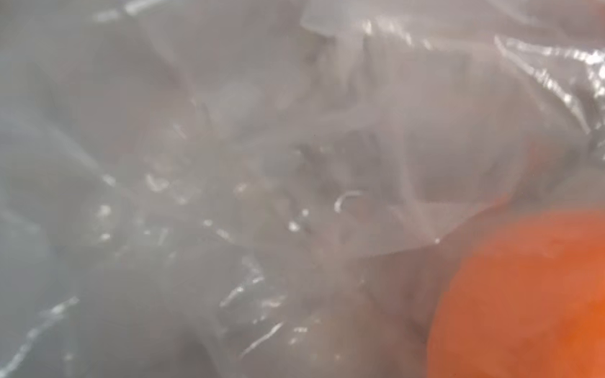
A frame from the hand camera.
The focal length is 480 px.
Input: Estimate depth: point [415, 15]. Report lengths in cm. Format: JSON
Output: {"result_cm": 12.3}
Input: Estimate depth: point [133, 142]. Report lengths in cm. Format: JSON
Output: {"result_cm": 10.4}
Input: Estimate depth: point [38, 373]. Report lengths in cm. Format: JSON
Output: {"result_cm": 9.5}
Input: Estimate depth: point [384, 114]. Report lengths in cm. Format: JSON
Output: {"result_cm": 11.7}
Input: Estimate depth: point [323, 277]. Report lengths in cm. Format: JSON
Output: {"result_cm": 10.9}
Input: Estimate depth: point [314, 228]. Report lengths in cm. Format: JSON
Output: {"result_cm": 11.0}
